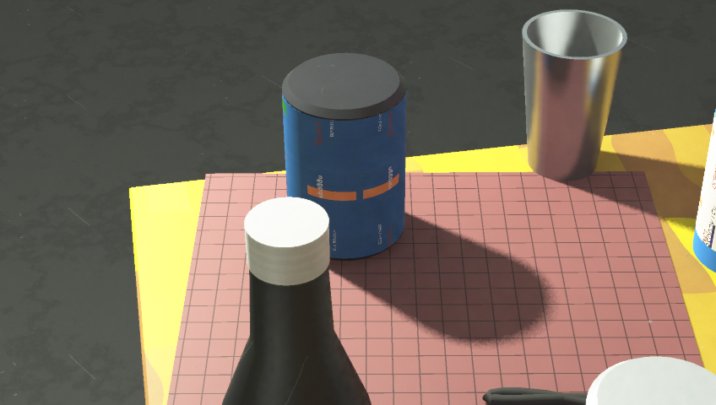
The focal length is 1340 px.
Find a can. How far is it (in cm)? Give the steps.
Location: (348, 148)
Edges: (344, 53), (344, 260)
Size in pixels = 260 - 53 = 207 px
True size: about 12.6 cm
Distance = focal length * true size / size in pixels = 1340 * 12.6 / 207 = 81.6 cm
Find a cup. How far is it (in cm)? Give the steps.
Location: (569, 89)
Edges: (574, 10), (574, 180)
Size in pixels = 180 - 10 = 170 px
True size: about 11.3 cm
Distance = focal length * true size / size in pixels = 1340 * 11.3 / 170 = 89.1 cm
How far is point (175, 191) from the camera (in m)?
0.89
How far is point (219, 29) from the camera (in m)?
2.60
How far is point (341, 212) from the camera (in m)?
0.80
